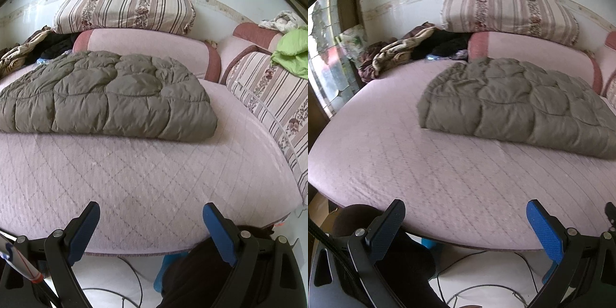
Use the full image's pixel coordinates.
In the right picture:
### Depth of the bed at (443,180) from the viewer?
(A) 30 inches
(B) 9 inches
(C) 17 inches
B

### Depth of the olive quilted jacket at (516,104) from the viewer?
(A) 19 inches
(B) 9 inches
B

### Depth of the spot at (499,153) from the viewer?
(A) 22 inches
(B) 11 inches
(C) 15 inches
B

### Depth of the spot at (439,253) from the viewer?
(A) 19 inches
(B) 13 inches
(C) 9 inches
A

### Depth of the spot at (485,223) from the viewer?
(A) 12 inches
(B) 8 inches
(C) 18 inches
B

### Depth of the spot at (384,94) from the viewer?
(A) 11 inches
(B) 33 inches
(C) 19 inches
C

